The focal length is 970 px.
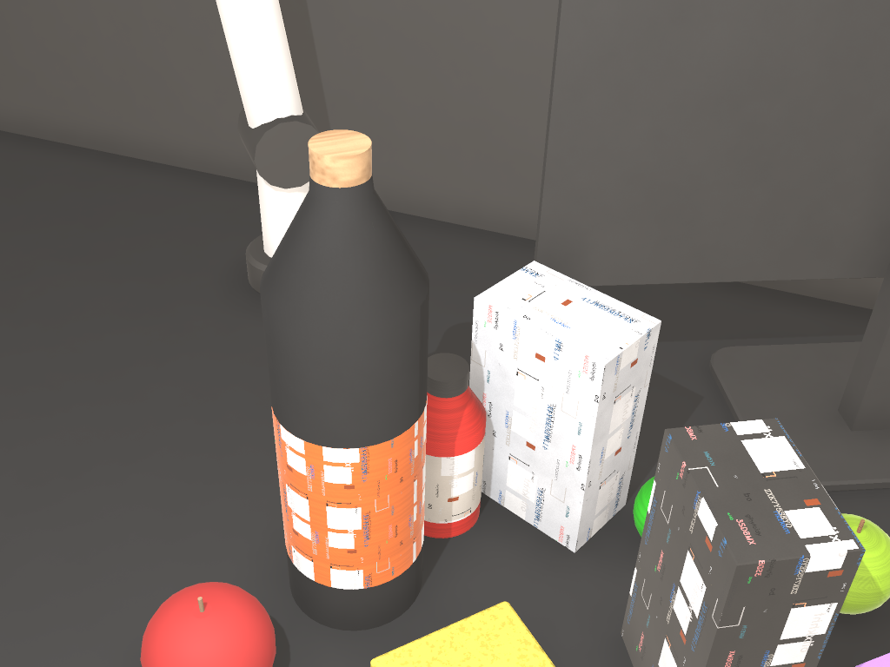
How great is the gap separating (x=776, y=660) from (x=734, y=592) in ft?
0.23

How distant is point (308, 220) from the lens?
1.545 feet

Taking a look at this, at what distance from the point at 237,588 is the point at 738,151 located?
416mm

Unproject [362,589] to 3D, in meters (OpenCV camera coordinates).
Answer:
(-0.050, 0.154, 0.588)

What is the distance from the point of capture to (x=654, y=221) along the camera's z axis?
2.170ft

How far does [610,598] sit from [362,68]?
0.57 m

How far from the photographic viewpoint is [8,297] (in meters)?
0.89

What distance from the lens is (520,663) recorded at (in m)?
0.56

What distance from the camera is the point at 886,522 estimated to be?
698mm

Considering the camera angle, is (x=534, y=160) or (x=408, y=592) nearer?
(x=408, y=592)

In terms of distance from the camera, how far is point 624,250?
673mm

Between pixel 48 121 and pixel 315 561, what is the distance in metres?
0.78

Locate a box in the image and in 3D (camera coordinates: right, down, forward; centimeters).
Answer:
(737,554), at (13.3, 10.0, 44.3)

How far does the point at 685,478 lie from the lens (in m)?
0.49

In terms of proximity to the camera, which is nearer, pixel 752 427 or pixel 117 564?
pixel 752 427

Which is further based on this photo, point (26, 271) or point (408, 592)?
point (26, 271)

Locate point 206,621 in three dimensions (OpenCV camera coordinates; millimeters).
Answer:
(-130, 157, 531)

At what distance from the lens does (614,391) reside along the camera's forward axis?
0.60m
